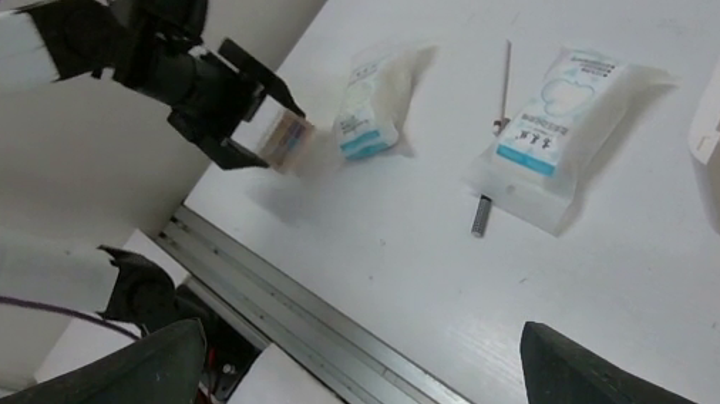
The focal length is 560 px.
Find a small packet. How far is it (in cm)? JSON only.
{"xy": [531, 171], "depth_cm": 48.3}
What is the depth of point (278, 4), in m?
0.880
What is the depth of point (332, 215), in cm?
64.2
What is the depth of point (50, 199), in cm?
76.1
